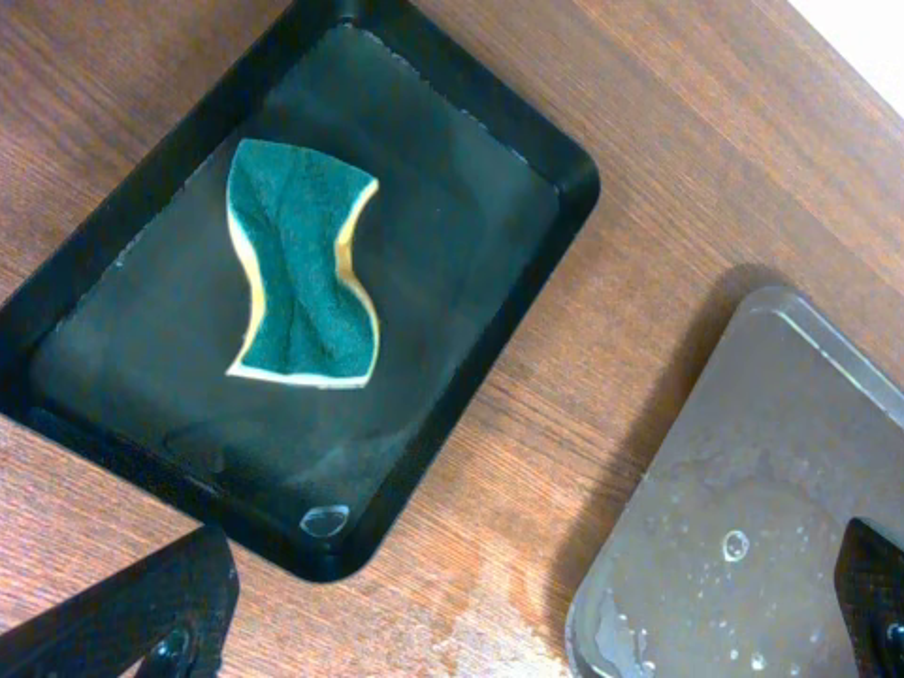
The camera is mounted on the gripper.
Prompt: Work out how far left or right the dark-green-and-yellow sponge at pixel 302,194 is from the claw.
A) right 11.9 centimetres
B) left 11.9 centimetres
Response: B)

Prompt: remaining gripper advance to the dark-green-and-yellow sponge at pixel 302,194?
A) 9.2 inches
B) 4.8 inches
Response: A)

